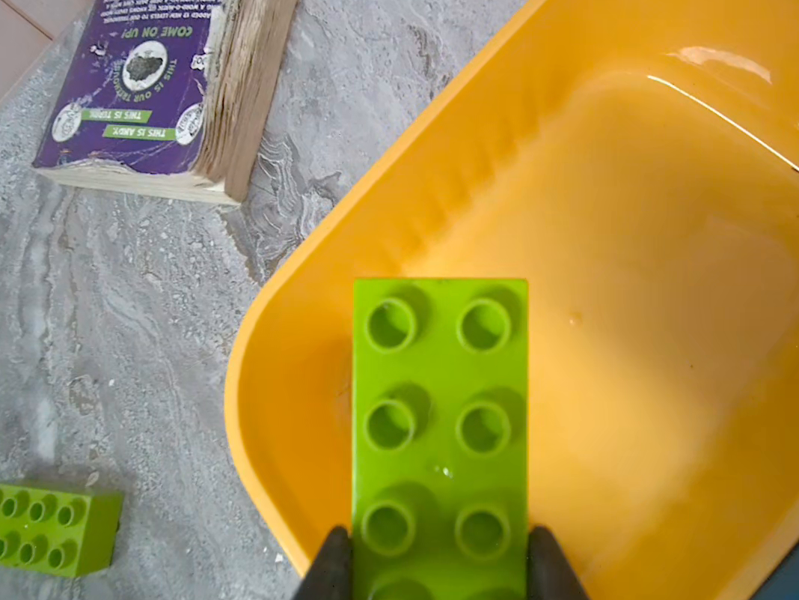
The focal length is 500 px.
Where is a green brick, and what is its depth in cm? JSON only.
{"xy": [438, 372], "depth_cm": 8.8}
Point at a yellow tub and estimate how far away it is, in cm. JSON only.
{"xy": [533, 123], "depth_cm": 23.4}
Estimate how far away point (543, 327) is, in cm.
21.9
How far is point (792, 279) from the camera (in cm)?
20.0
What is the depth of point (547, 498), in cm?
20.0
